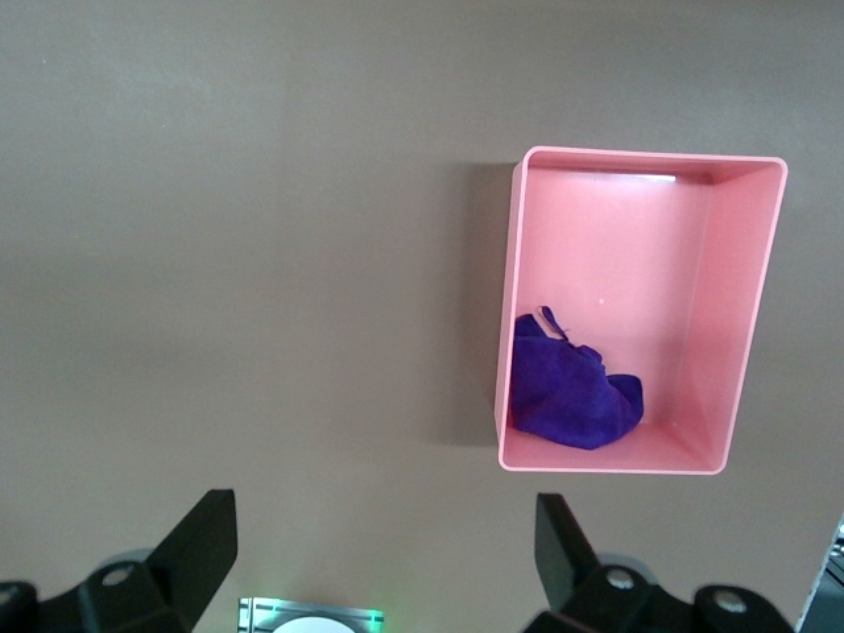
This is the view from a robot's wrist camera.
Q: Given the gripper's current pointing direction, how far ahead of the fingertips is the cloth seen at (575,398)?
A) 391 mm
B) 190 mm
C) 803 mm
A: A) 391 mm
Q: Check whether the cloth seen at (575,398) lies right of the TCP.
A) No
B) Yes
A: B) Yes
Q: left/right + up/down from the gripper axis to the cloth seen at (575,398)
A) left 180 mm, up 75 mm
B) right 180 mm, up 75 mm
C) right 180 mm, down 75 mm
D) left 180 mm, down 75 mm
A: C) right 180 mm, down 75 mm
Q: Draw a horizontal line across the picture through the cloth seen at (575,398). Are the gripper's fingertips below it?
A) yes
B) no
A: A) yes
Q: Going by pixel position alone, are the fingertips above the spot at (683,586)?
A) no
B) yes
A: B) yes
